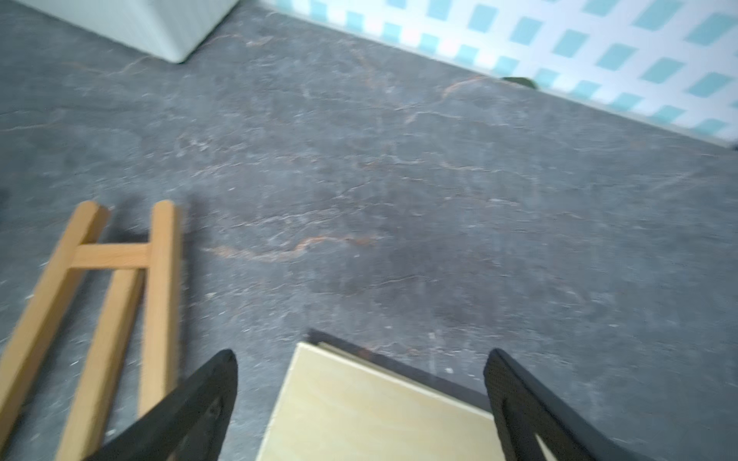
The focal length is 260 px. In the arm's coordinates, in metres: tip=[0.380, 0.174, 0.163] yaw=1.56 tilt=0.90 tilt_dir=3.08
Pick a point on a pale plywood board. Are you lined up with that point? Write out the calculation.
Pale plywood board: pixel (349, 412)
Where the gripper would land if it went straight down: (353, 360)
Error right in the picture: about -0.003 m
Error up in the picture: about -0.038 m
Picture right, in the arm's axes = (cos(yaw), sin(yaw)) = (cos(1.56), sin(1.56)) = (0.011, 1.000)
Picture up, in the arm's axes = (-sin(yaw), cos(yaw)) = (-1.000, 0.011)
Move = error right * picture right + error up * picture up = -0.003 * (0.011, 1.000) + (-0.038) * (-1.000, 0.011) = (0.038, -0.003) m
Goal = tip + move = (0.380, 0.174) + (0.038, -0.003) = (0.418, 0.171) m
Length of the move = sqrt(0.038^2 + (-0.003)^2) = 0.038 m
Lined up (within 0.02 m)? 0.038 >= 0.02, so no
